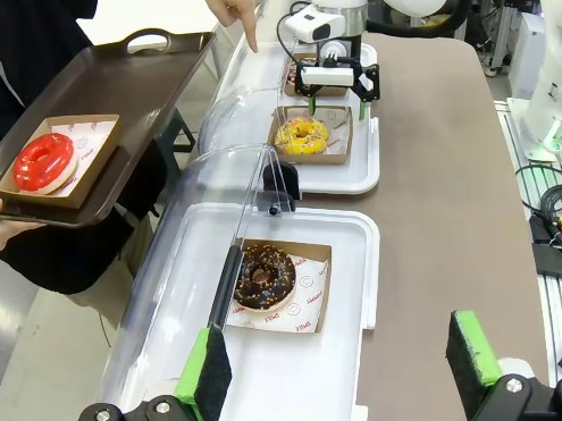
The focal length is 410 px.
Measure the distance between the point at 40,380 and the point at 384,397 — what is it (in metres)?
1.52

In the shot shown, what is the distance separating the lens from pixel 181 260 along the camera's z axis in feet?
1.91

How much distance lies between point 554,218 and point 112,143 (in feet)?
2.63

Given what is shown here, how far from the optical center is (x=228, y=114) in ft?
2.55

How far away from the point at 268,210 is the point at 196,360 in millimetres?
485

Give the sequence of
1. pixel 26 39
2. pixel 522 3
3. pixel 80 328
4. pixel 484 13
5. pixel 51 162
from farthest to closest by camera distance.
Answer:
pixel 484 13, pixel 522 3, pixel 80 328, pixel 26 39, pixel 51 162

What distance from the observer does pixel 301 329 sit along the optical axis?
1.668ft

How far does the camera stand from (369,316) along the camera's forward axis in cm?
49.2

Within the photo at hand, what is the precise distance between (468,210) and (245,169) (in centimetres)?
36.8

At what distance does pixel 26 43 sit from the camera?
0.51m

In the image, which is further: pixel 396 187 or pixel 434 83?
pixel 434 83

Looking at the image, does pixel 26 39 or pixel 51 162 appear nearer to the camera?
pixel 51 162

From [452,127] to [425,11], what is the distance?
288mm

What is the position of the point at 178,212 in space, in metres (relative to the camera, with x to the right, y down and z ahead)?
(-0.158, 0.004, 0.626)

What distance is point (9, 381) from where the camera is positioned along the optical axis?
4.533 feet

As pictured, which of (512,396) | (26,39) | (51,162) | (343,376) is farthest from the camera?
(26,39)

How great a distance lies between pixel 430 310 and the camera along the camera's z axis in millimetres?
510

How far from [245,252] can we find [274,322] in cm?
10.4

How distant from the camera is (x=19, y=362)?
1440 millimetres

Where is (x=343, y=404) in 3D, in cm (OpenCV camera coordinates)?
(7.1, 22.6, 44.0)

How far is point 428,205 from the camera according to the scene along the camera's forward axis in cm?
61.5

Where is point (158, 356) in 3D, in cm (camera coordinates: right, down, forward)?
(-16.1, 19.0, 49.9)

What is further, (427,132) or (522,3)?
(522,3)
